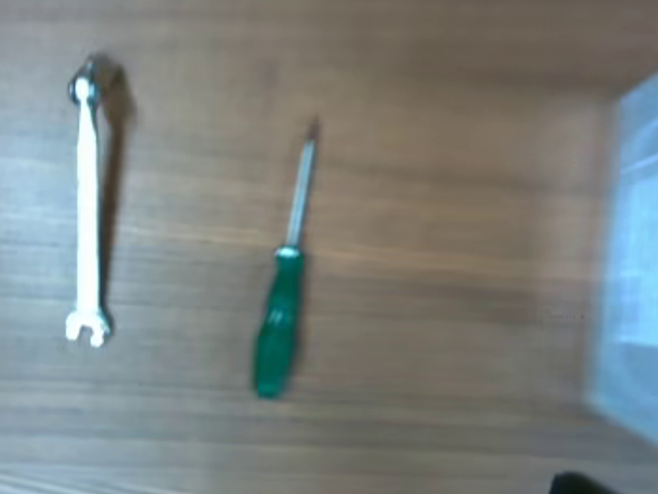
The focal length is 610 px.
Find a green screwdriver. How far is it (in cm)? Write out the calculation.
Position in the image: (278, 332)
Endpoints: (268, 396), (304, 145)
Span in the image = √((304 − 268)² + (396 − 145)²) = 254 px
Actual span ≈ 12.4 cm
Distance = focal length × actual span / span in the image = 610 × 12.4 / 254 = 29.8 cm
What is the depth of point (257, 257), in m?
0.31
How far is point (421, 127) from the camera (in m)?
0.30
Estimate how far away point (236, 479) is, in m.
0.31
